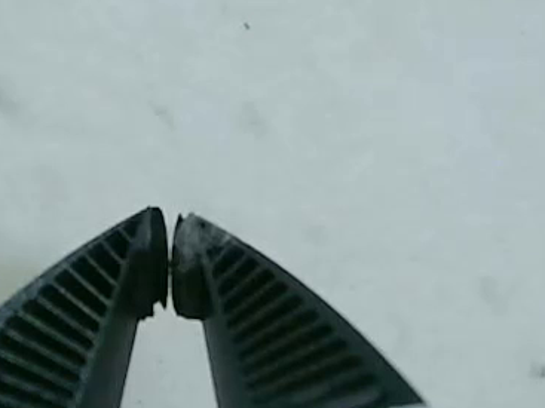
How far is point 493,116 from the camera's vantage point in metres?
0.21

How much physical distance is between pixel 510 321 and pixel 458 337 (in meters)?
0.02

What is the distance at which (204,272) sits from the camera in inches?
4.65

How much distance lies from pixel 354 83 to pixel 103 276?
0.11 meters

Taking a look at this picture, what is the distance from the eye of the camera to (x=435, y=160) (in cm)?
20.5

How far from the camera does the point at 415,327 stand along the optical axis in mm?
191

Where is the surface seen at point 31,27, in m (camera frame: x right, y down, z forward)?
(-0.066, -0.048, 0.176)

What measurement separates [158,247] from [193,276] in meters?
0.01

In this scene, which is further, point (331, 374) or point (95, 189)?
point (95, 189)

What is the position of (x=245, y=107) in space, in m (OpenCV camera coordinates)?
(-0.007, -0.027, 0.189)

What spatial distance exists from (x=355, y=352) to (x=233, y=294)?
0.02m

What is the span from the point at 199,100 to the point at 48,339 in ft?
0.33

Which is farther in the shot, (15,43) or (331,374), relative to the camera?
(15,43)

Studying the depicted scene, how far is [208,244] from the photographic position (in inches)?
4.90

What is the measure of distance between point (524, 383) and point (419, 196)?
5.7 centimetres

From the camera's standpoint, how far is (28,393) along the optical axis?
90 mm

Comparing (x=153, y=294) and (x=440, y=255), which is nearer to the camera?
(x=153, y=294)

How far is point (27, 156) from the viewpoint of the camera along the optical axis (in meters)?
0.17

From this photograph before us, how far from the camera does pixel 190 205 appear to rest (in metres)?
0.18

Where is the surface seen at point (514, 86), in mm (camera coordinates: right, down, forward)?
(76, -37, 220)

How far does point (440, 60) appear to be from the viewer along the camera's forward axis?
0.701 feet
